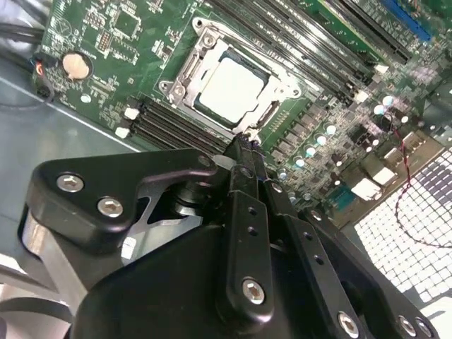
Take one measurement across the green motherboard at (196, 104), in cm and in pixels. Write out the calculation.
Real span ~ 31.0 cm
Endpoints: (64, 104), (424, 104)
Span in pixels = 424 - 64 = 360 px
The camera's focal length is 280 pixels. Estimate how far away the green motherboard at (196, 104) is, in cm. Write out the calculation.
Distance = focal length * real span / span in pixels = 280 * 31.0 / 360 = 24.1 cm
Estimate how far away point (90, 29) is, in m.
0.210
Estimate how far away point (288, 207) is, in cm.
11.2
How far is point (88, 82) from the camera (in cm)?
23.1
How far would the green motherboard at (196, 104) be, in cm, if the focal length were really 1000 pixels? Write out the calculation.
Distance = focal length * real span / span in pixels = 1000 * 31.0 / 360 = 86.1 cm
